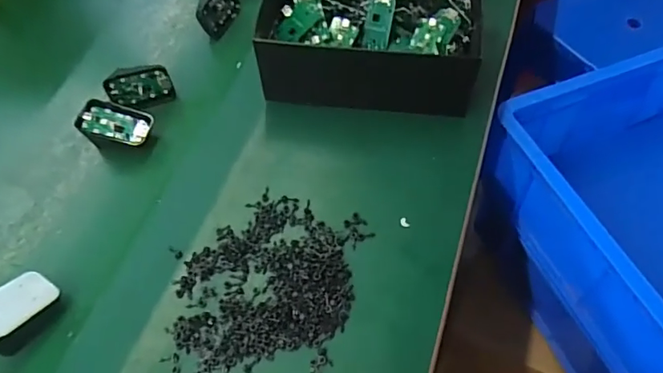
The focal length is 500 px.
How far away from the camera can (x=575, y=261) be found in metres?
0.569

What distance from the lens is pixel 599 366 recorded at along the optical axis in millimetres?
593

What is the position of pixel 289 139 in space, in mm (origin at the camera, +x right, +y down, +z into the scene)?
(-44, -50, 547)

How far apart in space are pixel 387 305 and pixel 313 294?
67mm

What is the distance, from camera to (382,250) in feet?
1.538

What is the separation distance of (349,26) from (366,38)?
2.3cm

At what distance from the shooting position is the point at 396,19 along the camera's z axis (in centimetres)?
56.8

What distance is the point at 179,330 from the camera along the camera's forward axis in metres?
0.432

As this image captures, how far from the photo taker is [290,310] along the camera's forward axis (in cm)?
43.3

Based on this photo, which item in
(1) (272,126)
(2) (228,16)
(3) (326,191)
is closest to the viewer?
(3) (326,191)

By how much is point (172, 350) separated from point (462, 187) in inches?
12.25

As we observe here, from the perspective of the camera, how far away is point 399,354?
0.413 metres

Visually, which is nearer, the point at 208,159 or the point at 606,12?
the point at 208,159

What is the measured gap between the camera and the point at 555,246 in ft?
1.955

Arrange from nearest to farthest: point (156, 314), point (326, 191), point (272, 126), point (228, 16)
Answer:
point (156, 314)
point (326, 191)
point (272, 126)
point (228, 16)

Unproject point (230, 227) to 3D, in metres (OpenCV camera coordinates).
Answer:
(-0.097, 0.041, 0.487)

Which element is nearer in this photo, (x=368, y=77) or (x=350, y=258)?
(x=350, y=258)

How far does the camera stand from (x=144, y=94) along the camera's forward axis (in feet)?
1.893

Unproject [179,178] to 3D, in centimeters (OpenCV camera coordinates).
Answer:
(-15.9, -0.8, 53.4)

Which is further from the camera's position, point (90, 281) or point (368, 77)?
point (368, 77)

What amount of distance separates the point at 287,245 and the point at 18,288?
23.0 cm

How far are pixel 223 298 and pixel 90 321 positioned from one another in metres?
0.119

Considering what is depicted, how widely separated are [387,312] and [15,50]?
1.934 feet
